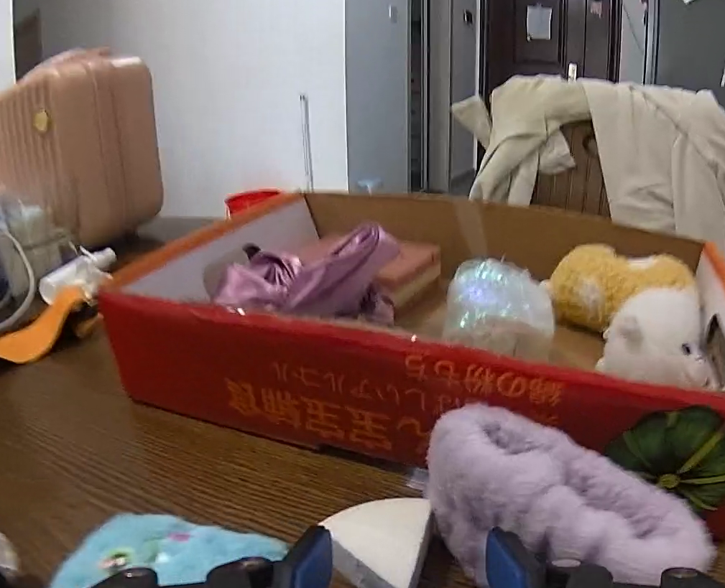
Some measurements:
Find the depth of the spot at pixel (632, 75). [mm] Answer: 3729 millimeters
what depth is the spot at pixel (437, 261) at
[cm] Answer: 40.2 centimeters
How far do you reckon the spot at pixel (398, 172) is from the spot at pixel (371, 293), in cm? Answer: 322.7 centimeters
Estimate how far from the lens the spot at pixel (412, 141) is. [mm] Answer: 3666 millimeters
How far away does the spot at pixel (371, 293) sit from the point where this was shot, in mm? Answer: 313 millimeters
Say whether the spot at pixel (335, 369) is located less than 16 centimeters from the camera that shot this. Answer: No
